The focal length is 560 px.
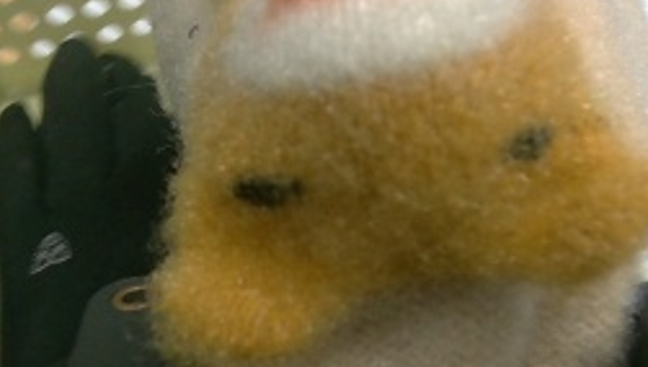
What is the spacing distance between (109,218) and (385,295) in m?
0.172

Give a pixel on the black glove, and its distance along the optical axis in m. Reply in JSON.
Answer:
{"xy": [70, 195], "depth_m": 0.213}

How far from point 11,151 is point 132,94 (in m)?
0.053

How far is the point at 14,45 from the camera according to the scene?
242mm

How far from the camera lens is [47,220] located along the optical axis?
0.211 meters

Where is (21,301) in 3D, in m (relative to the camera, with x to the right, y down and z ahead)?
(-0.109, 0.042, 0.202)

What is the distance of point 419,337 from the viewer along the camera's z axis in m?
0.059

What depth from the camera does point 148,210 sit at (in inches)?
8.27

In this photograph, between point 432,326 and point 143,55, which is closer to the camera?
point 432,326

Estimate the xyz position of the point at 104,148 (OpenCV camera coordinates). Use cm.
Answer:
(-8.5, -1.3, 22.0)

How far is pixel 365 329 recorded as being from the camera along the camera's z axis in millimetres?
60

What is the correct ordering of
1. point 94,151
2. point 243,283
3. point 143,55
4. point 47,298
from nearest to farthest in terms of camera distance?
point 243,283 < point 47,298 < point 94,151 < point 143,55

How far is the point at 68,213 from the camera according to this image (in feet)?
0.691

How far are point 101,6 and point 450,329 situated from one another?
0.771ft

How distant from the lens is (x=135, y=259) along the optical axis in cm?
20.2

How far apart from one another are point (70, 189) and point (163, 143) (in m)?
0.038

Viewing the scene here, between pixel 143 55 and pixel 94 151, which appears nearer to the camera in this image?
pixel 94 151

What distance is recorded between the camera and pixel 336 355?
6.0 cm

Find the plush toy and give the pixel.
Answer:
(401,210)
